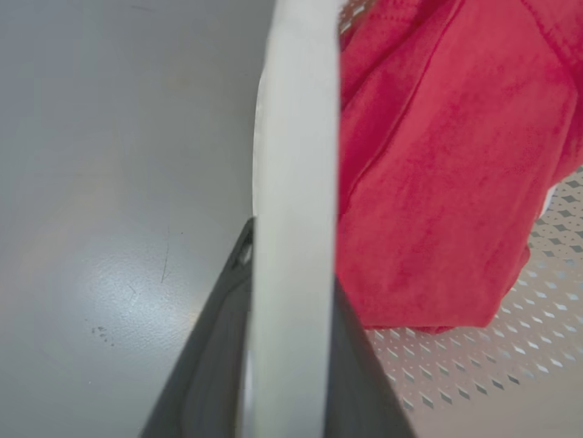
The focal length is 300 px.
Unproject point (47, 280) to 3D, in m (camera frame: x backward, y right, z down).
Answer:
(-0.175, -0.156, 0.039)

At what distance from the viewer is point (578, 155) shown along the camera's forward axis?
0.128m

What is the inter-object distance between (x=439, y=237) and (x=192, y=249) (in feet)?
0.491

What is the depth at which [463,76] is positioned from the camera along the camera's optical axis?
115mm

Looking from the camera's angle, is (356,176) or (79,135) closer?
(356,176)

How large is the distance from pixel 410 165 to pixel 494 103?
0.040 metres

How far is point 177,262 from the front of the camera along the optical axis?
20.2cm

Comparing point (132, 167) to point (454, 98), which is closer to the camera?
point (454, 98)

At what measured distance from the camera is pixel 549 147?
0.409 feet

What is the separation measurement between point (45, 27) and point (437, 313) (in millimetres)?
247

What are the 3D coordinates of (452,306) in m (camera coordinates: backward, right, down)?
(-0.147, 0.076, 0.041)

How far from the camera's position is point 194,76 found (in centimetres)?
17.0

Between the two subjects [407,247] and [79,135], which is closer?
[407,247]

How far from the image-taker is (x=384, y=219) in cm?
12.8

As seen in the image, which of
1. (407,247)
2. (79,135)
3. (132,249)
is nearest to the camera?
(407,247)

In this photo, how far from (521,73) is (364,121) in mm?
66

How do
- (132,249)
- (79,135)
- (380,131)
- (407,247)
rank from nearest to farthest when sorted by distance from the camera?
(380,131) < (407,247) < (79,135) < (132,249)

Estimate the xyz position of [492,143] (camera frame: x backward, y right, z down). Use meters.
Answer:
(-0.123, 0.080, -0.030)

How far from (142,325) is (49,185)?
112 millimetres

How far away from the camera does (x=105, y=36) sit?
14.9 cm

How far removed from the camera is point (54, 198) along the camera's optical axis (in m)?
0.164

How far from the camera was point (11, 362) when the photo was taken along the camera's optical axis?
182 millimetres
